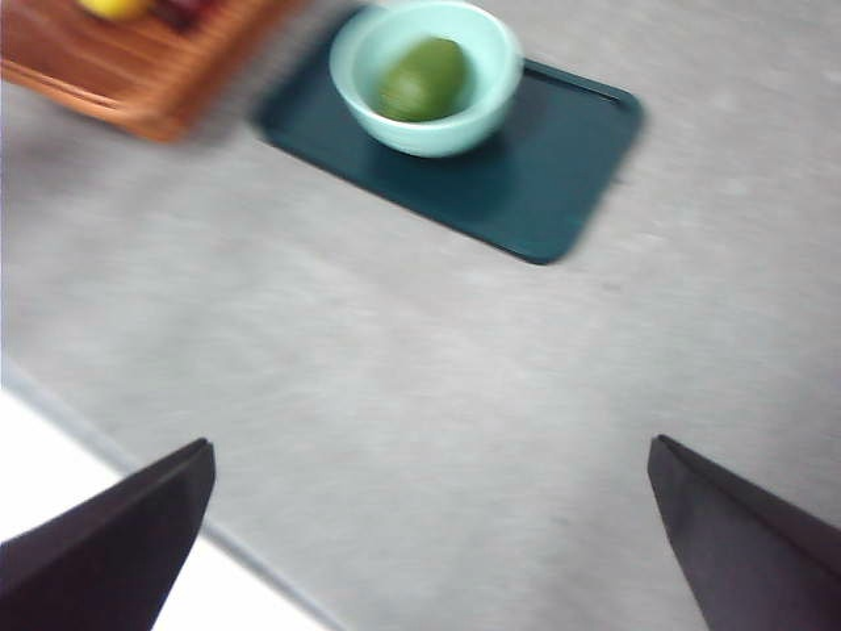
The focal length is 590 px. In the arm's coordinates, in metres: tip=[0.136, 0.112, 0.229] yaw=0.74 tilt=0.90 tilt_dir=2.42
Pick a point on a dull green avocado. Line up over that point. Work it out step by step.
Dull green avocado: at (422, 86)
Going straight down, the gripper lands at: (484, 575)
Offset right in the picture ~ -0.026 m
Offset up in the picture ~ 0.292 m
Picture right, in the arm's axes = (cos(yaw), sin(yaw)) = (cos(0.74), sin(0.74)) = (0.738, 0.674)
Picture up, in the arm's axes = (-sin(yaw), cos(yaw)) = (-0.674, 0.738)
Move = offset right * picture right + offset up * picture up = -0.026 * (0.738, 0.674) + 0.292 * (-0.674, 0.738) = (-0.216, 0.198) m
Goal = tip + move = (0.136, 0.112) + (-0.216, 0.198) = (-0.080, 0.310) m
Length of the move = sqrt((-0.216)**2 + 0.198**2) = 0.293 m
Lined up to begin with (within 0.02 m)? 0.293 >= 0.02, so no
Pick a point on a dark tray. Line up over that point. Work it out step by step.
Dark tray: at (523, 191)
Going straight down, the gripper lands at: (484, 575)
Offset right in the picture ~ 0.038 m
Offset up in the picture ~ 0.246 m
Picture right, in the arm's axes = (cos(yaw), sin(yaw)) = (cos(0.74), sin(0.74)) = (0.738, 0.674)
Picture up, in the arm's axes = (-sin(yaw), cos(yaw)) = (-0.674, 0.738)
Move = offset right * picture right + offset up * picture up = 0.038 * (0.738, 0.674) + 0.246 * (-0.674, 0.738) = (-0.138, 0.207) m
Goal = tip + move = (0.136, 0.112) + (-0.138, 0.207) = (-0.002, 0.319) m
Length of the move = sqrt((-0.138)**2 + 0.207**2) = 0.249 m
Lined up to begin with (within 0.02 m)? 0.249 >= 0.02, so no
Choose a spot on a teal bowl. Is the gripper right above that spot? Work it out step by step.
Teal bowl: at (381, 33)
Going straight down, the gripper lands at: (484, 575)
Offset right in the picture ~ -0.055 m
Offset up in the picture ~ 0.344 m
Picture right, in the arm's axes = (cos(yaw), sin(yaw)) = (cos(0.74), sin(0.74)) = (0.738, 0.674)
Picture up, in the arm's axes = (-sin(yaw), cos(yaw)) = (-0.674, 0.738)
Move = offset right * picture right + offset up * picture up = -0.055 * (0.738, 0.674) + 0.344 * (-0.674, 0.738) = (-0.272, 0.217) m
Goal = tip + move = (0.136, 0.112) + (-0.272, 0.217) = (-0.136, 0.329) m
Length of the move = sqrt((-0.272)**2 + 0.217**2) = 0.348 m
Lined up (within 0.02 m)? 0.348 >= 0.02, so no
